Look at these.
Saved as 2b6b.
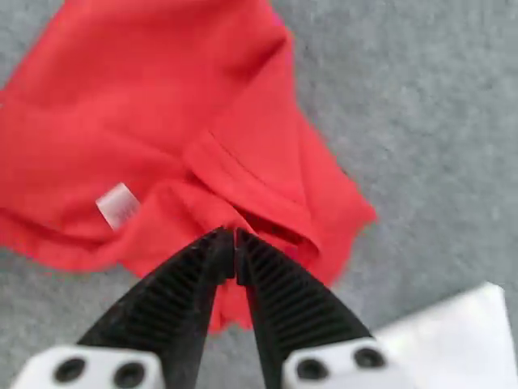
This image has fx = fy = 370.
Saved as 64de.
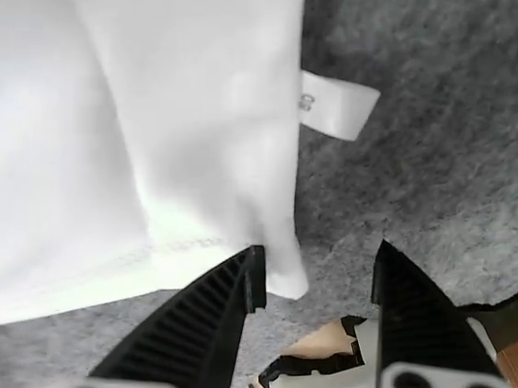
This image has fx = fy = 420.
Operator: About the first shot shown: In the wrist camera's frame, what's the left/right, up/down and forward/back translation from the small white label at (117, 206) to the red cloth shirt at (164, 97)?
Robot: Right 2.3 centimetres, up 5.1 centimetres, back 0.3 centimetres
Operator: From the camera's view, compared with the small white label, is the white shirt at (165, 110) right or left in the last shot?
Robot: Left
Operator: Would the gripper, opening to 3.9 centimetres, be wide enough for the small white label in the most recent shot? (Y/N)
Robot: Y
